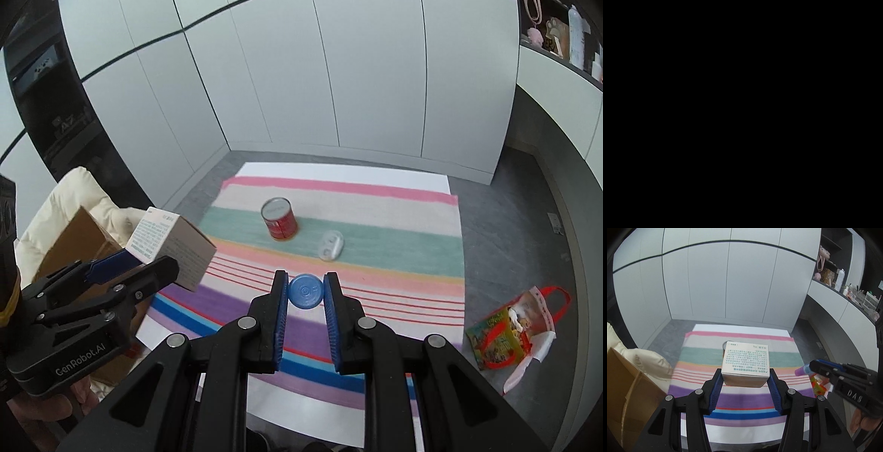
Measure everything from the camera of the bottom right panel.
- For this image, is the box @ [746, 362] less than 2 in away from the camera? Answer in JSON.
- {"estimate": false}
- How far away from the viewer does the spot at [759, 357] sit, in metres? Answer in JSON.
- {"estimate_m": 0.118}
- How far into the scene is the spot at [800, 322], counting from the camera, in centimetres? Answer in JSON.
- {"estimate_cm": 166.1}
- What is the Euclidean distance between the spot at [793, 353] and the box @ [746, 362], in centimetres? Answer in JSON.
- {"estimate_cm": 44.1}
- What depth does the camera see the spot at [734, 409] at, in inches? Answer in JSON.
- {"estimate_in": 11.2}
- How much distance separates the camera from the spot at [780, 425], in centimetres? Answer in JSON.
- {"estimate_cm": 25.1}
